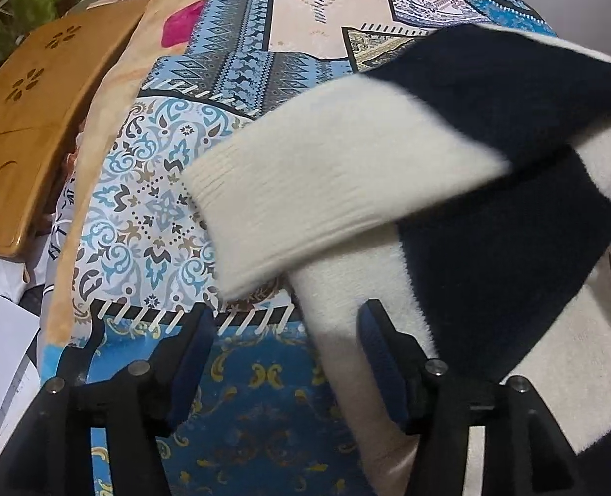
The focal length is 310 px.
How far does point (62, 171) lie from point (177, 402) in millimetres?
330

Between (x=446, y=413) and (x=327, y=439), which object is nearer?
(x=446, y=413)

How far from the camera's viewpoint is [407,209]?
115 mm

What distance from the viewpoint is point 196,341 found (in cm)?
10.1

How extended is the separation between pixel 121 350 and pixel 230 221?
87 millimetres

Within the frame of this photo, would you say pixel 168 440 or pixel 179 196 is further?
pixel 179 196

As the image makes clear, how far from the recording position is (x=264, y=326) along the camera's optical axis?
13.0cm

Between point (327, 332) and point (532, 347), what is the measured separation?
0.09 m

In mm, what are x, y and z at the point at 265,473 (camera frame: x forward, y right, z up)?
(103, -15, -96)

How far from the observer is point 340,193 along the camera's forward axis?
4.72 inches

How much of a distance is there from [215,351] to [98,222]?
0.301 feet

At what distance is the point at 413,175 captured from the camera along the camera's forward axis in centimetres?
11.5

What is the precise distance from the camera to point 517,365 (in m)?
0.10

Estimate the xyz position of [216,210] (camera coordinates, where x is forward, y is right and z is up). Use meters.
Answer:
(0.139, -0.042, 0.018)

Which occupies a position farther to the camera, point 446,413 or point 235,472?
point 235,472

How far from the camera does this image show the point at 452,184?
110 mm

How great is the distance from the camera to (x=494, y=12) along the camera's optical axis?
340 millimetres
